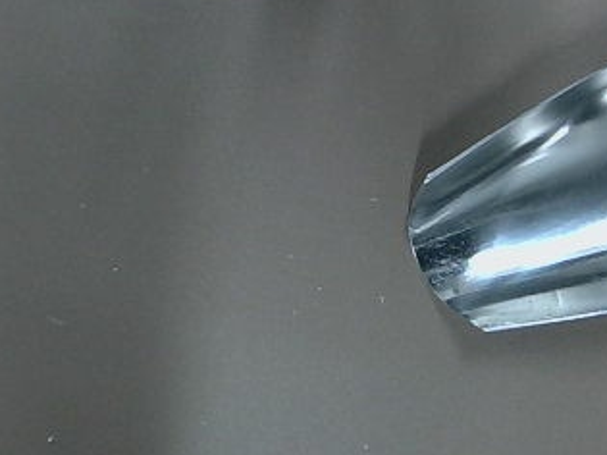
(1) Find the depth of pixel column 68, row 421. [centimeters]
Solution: 38.2 centimetres
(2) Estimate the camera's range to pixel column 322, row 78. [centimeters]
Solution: 38.2 centimetres
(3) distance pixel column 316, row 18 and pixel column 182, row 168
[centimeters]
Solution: 8.7 centimetres
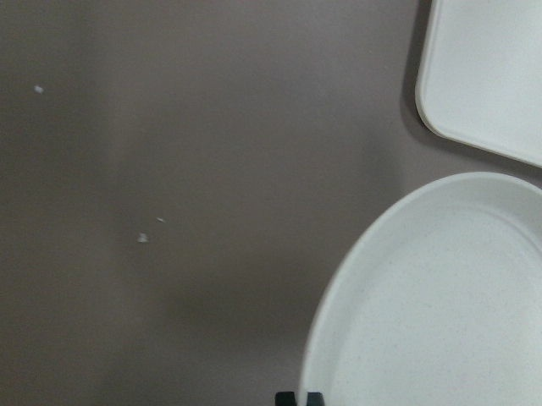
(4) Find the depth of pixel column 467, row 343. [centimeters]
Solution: 19.8 centimetres
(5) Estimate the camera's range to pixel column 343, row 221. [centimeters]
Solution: 29.9 centimetres
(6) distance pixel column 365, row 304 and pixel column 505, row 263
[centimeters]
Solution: 8.6 centimetres
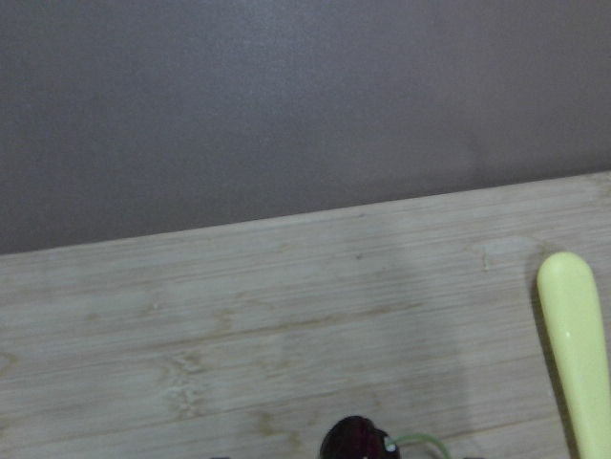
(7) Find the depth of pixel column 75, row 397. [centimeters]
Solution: 14.2 centimetres
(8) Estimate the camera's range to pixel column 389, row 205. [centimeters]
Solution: 16.1 centimetres
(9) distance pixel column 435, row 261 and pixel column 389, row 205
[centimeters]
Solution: 2.6 centimetres
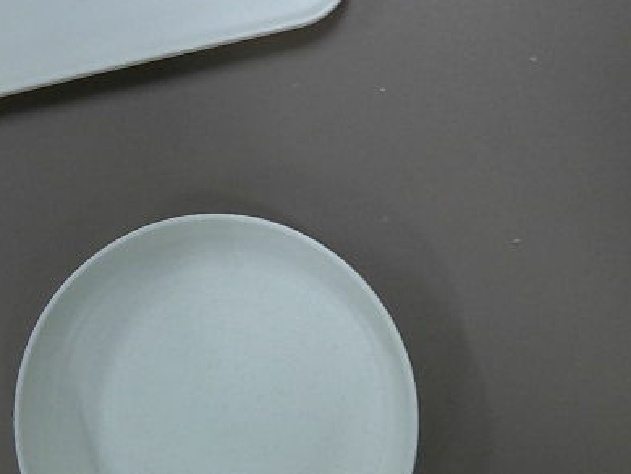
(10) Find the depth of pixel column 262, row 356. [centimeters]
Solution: 38.3 centimetres
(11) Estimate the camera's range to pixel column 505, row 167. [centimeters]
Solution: 38.1 centimetres
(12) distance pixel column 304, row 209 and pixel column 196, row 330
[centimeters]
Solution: 8.4 centimetres
